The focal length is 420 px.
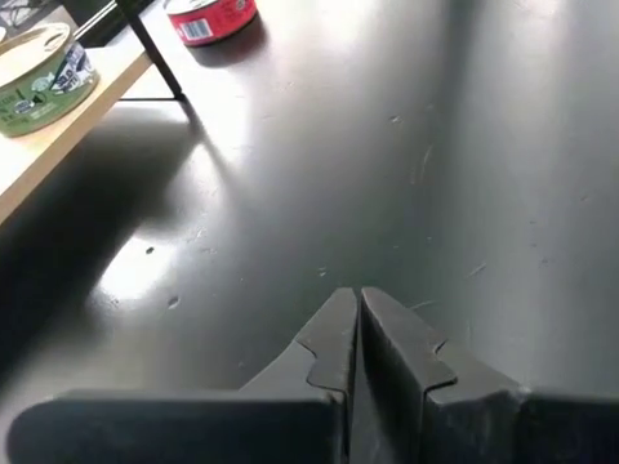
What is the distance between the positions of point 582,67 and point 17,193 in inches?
13.47

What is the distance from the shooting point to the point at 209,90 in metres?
0.35

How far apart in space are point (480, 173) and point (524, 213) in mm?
32

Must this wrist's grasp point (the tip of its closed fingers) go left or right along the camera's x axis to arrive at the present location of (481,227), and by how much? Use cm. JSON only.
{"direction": "right", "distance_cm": 6.5}

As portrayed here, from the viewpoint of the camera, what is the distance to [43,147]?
271 millimetres

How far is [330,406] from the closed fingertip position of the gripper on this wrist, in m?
0.08

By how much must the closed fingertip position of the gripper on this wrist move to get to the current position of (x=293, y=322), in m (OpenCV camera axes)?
(-0.021, 0.021, 0.081)

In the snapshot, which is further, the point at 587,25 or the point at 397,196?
the point at 587,25

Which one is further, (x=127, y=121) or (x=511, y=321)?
(x=127, y=121)

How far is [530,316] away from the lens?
159 millimetres

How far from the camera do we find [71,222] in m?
0.29

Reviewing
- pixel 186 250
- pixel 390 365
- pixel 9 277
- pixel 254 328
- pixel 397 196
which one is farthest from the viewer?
pixel 9 277

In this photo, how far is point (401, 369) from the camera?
0.07 m

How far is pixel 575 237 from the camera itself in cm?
17.2

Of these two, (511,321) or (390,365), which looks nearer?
(390,365)

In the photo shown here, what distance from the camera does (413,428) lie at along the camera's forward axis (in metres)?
0.07

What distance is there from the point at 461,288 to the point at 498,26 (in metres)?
0.21

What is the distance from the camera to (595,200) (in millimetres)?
180

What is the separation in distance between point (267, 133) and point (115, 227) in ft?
0.38

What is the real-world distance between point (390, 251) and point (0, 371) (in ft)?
0.71

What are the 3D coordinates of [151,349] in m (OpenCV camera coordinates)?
(-0.077, 0.057, 0.204)

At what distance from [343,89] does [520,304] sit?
0.19 metres

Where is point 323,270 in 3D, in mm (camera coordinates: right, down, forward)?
(7, 18, 202)

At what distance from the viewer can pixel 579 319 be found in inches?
6.00

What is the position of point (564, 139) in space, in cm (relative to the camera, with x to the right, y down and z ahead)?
(12.8, -4.6, 20.5)

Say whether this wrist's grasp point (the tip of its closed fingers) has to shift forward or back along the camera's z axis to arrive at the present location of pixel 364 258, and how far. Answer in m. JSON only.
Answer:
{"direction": "forward", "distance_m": 0.090}

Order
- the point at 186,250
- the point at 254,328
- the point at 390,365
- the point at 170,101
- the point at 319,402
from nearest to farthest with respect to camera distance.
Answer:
the point at 319,402 < the point at 390,365 < the point at 254,328 < the point at 186,250 < the point at 170,101
